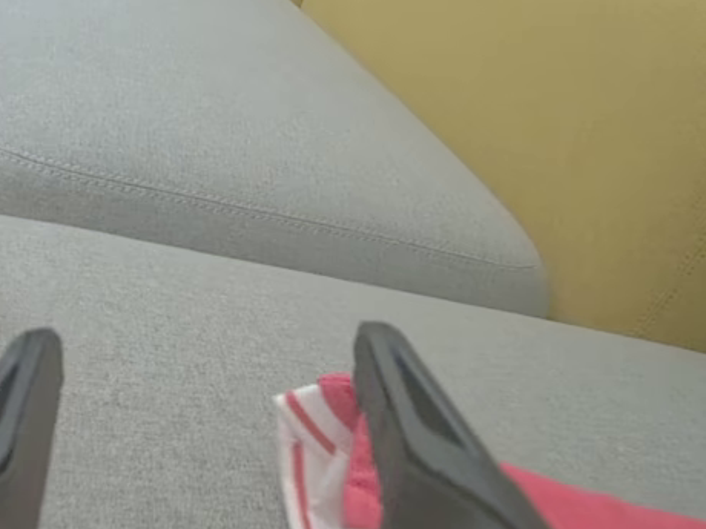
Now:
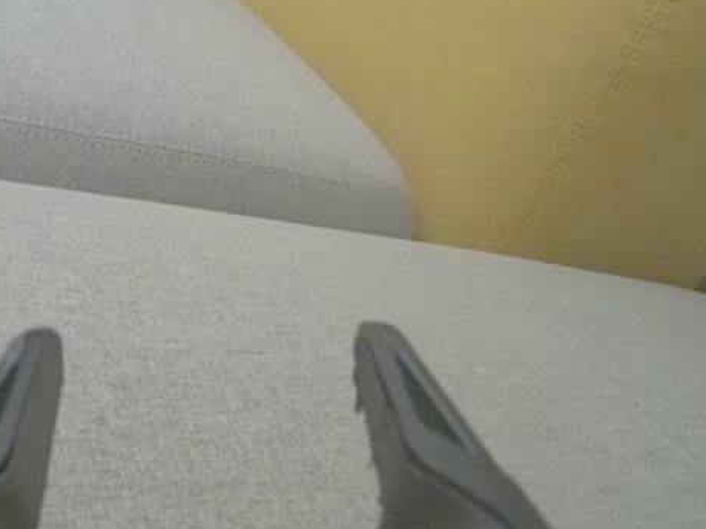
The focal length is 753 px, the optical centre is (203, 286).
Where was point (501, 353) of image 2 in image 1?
[639, 433]
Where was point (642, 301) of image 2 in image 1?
out of view
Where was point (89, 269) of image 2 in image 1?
[272, 333]
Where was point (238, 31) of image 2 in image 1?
[379, 112]
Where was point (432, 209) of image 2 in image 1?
[565, 289]
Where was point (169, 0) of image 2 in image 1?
[317, 84]
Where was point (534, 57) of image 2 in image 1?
[676, 149]
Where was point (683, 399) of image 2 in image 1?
out of view
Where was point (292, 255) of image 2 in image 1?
[441, 330]
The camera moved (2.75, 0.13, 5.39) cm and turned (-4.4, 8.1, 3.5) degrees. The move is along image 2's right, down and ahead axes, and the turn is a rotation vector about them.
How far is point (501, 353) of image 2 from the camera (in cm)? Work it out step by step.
In image 1: (639, 433)
Lens distortion: small
Corrected for the turn = (639, 433) rotated by (4.4, -8.1, -3.5) degrees = (509, 344)
Parallax in y = 344 - 353 = -9 px, too small to triangulate
Estimated depth ≈ 34.1 cm
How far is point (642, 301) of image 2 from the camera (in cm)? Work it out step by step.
In image 1: out of view, so can't triangulate
Estimated depth ≈ 50.8 cm
